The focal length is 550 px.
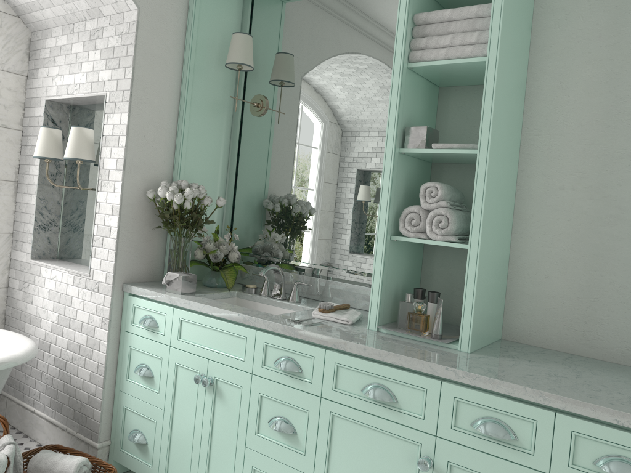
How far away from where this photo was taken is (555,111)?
256 centimetres

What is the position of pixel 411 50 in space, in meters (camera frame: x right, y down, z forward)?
(0.46, -0.78, 2.59)

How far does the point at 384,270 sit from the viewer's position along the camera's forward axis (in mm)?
2568

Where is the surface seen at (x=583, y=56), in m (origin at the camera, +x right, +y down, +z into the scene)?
(1.23, -0.72, 2.51)

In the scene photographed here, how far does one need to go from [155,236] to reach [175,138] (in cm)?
63

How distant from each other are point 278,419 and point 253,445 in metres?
0.22

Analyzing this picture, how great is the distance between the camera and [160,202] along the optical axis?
320 centimetres

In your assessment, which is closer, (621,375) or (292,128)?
(621,375)

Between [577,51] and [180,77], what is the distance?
2262mm

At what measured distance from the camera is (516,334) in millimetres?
2618

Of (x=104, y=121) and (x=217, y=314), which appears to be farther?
(x=104, y=121)

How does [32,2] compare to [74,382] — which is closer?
[74,382]

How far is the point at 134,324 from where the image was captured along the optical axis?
10.3 ft

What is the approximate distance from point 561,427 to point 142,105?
2688mm

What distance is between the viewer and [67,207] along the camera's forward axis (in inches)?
150

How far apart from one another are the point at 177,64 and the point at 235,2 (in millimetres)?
658

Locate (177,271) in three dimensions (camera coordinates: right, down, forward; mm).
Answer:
(-808, 339, 3202)

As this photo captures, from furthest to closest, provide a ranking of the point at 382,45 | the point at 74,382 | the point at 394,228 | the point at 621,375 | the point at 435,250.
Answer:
the point at 74,382 > the point at 382,45 > the point at 435,250 > the point at 394,228 > the point at 621,375

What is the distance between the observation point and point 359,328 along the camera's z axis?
2589 mm

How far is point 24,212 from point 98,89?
3.64 ft

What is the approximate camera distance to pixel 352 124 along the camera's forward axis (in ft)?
10.5

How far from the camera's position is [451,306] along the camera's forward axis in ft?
9.21

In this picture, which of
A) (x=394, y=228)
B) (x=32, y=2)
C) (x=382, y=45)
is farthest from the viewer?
(x=32, y=2)
